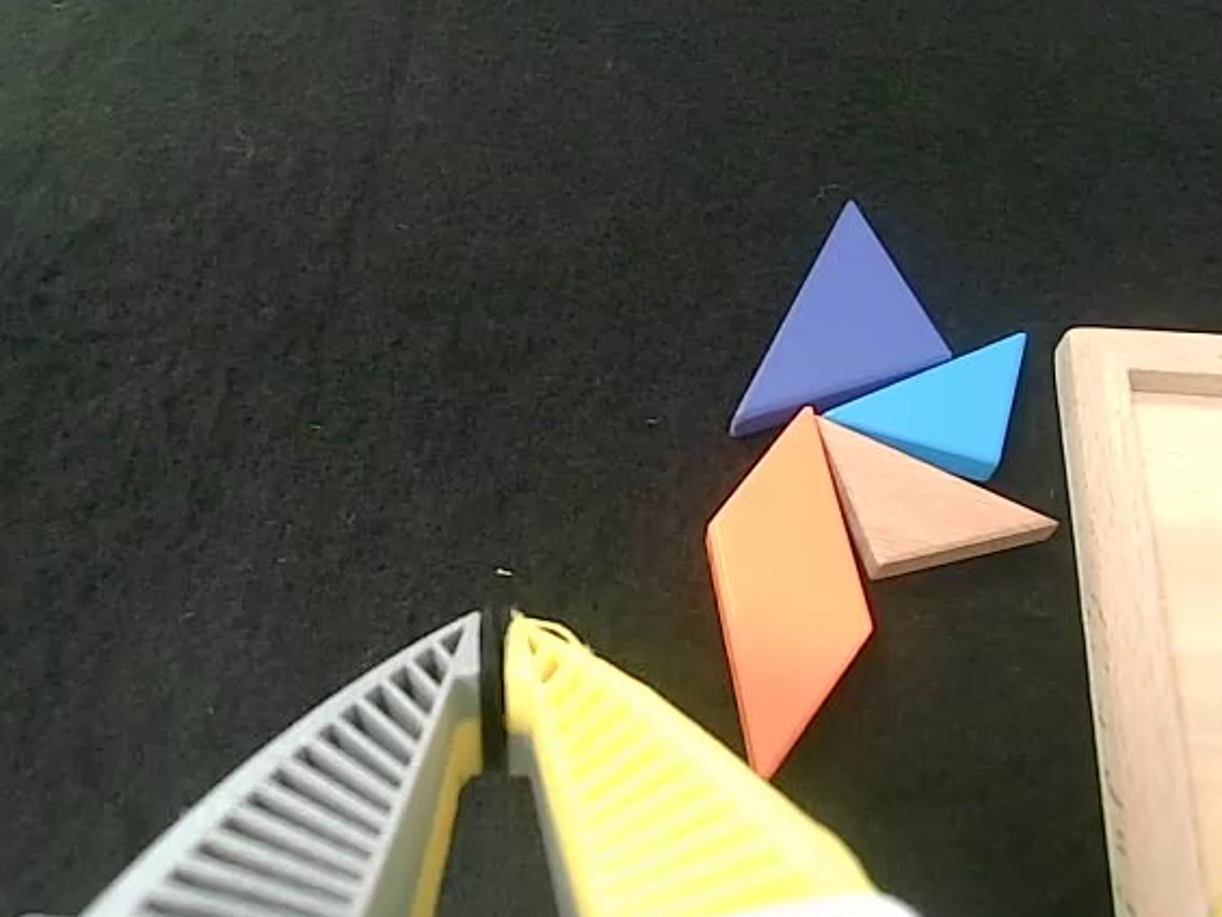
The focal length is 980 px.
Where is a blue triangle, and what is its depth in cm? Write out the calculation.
Position in the image: (944, 414)
Edges: (925, 373), (968, 477)
Apparent span = √((968 − 925)² + (477 − 373)²) = 113 px
Physical span ≈ 2.2 cm
Depth = focal length × physical span / apparent span = 980 × 2.2 / 113 = 19.1 cm
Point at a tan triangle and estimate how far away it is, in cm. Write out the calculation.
Position in the image: (915, 515)
Edges: (894, 573), (939, 470)
Apparent span = √((939 − 894)² + (573 − 470)²) = 112 px
Physical span ≈ 2.2 cm
Depth = focal length × physical span / apparent span = 980 × 2.2 / 112 = 19.2 cm
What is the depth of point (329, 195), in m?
0.24
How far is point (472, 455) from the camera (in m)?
0.20
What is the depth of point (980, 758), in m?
0.16
